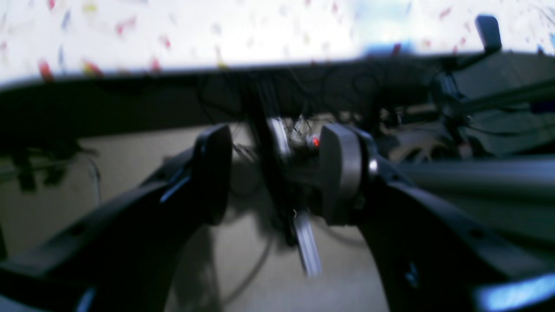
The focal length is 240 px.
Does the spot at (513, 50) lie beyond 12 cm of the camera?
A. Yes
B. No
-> A.
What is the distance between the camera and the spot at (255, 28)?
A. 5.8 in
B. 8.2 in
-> B.
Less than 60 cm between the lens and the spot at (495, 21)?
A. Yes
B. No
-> A.
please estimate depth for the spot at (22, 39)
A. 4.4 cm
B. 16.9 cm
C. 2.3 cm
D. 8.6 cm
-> B.
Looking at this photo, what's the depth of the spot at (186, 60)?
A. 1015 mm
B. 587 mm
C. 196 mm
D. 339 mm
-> C.
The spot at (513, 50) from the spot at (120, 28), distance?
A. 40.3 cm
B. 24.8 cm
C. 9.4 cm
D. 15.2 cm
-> A.
